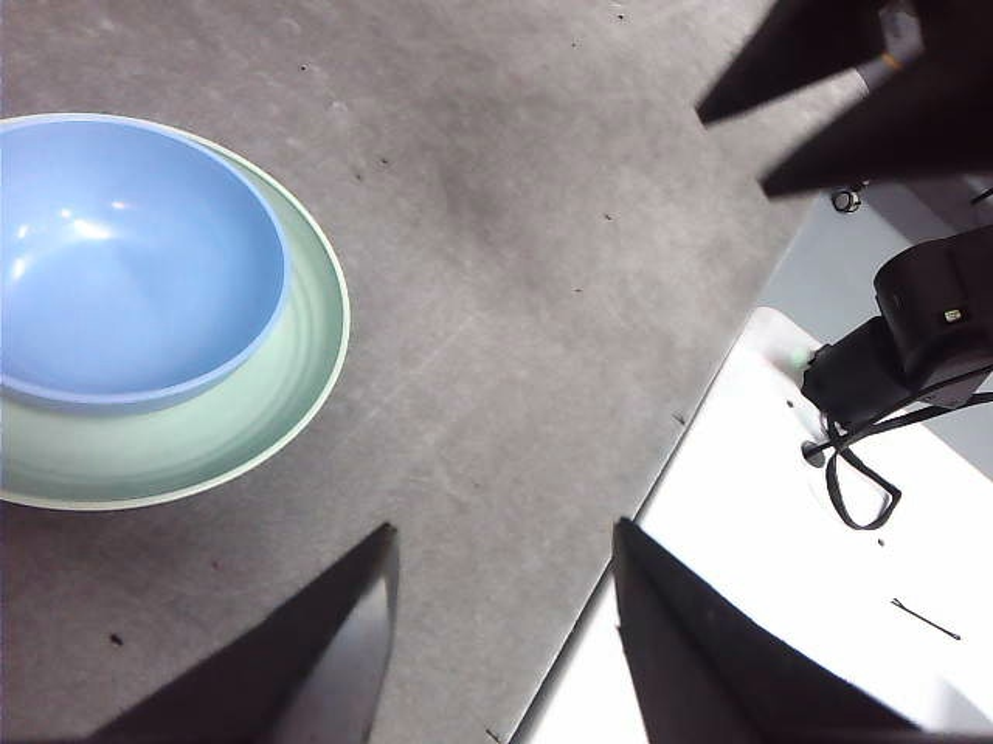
How far in front of the tool tip does the green plate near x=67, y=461 sit along the gripper's pointing direction, ignoring sideways offset? (in cm) Format: JSON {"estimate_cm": 12.9}
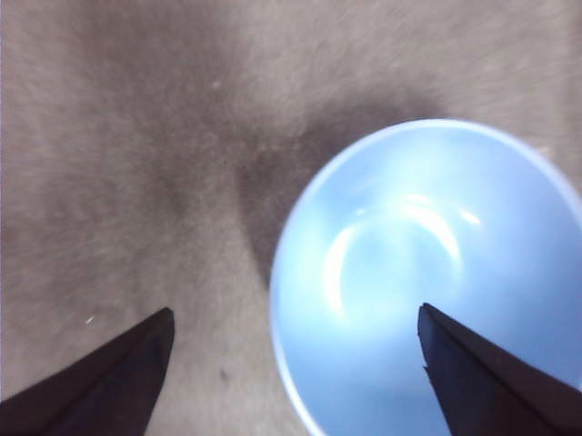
How far in front of the tool tip does the blue bowl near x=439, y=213 sit along the gripper's pointing direction, ignoring sideways offset? (in cm) Format: JSON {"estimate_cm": 7.8}
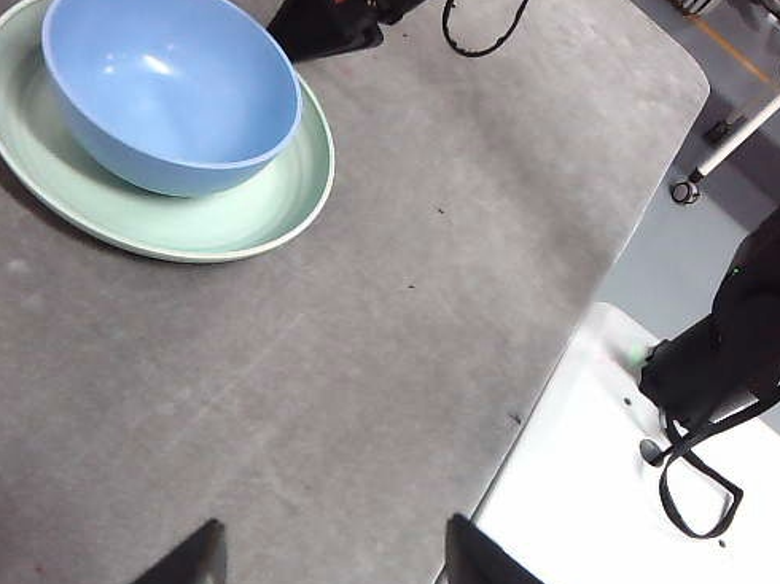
How far in front of the tool tip does the blue bowl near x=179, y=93 sit along the gripper's pointing direction, ignoring sideways offset? (in cm) Format: JSON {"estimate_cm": 36.7}
